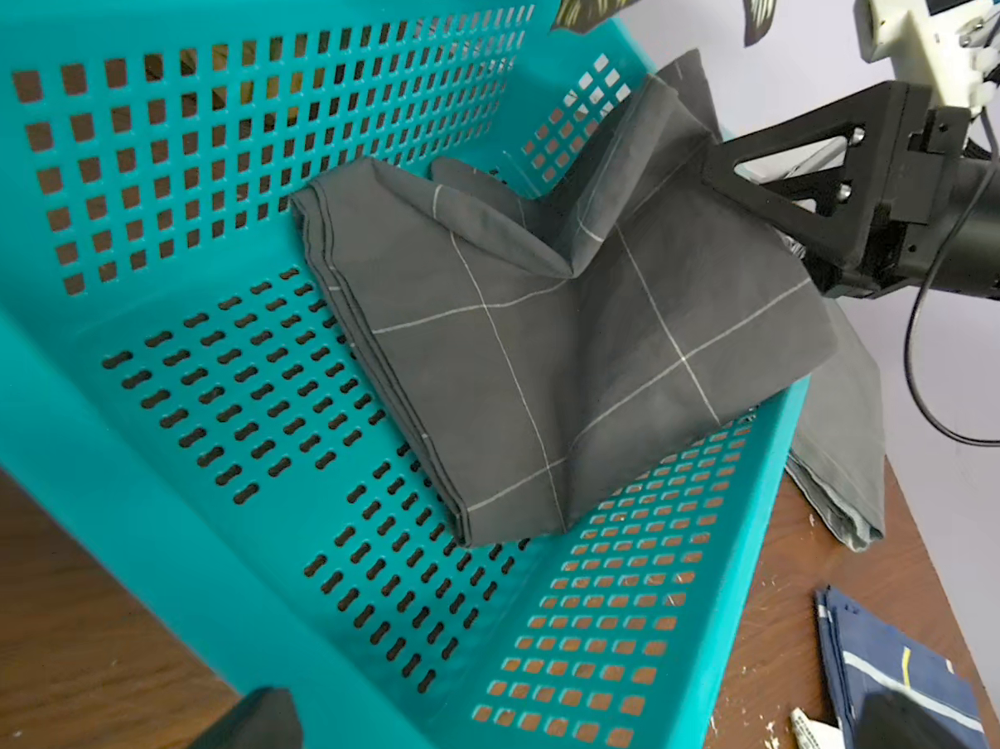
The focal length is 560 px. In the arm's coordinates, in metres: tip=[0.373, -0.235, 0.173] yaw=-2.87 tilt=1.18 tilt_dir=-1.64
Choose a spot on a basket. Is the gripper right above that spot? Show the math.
Basket: at (58, 130)
Going straight down, the gripper lands at: (300, 716)
Error right in the image ~ -0.119 m
Error up in the image ~ 0.124 m
Image right, in the arm's axes = (cos(yaw), sin(yaw)) = (cos(-2.87), sin(-2.87)) = (-0.963, -0.268)
Image up, in the arm's axes = (-sin(yaw), cos(yaw)) = (0.268, -0.963)
Move = error right * image right + error up * image up = -0.119 * (-0.963, -0.268) + 0.124 * (0.268, -0.963) = (0.148, -0.088) m
Target = tip + move = (0.373, -0.235) + (0.148, -0.088) = (0.521, -0.323) m
Distance to move = sqrt(0.148**2 + (-0.088)**2) = 0.172 m
Lined up (within 0.02 m)? 0.172 >= 0.02, so no
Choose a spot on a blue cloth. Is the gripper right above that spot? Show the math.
Blue cloth: at (875, 661)
Going straight down, the gripper lands at: (300, 716)
Error right in the image ~ 0.394 m
Error up in the image ~ 0.042 m
Image right, in the arm's axes = (cos(yaw), sin(yaw)) = (cos(-2.87), sin(-2.87)) = (-0.963, -0.268)
Image up, in the arm's axes = (-sin(yaw), cos(yaw)) = (0.268, -0.963)
Move = error right * image right + error up * image up = 0.394 * (-0.963, -0.268) + 0.042 * (0.268, -0.963) = (-0.368, -0.146) m
Target = tip + move = (0.373, -0.235) + (-0.368, -0.146) = (0.005, -0.381) m
Distance to move = sqrt((-0.368)**2 + (-0.146)**2) = 0.396 m
Lined up (within 0.02 m)? 0.396 >= 0.02, so no
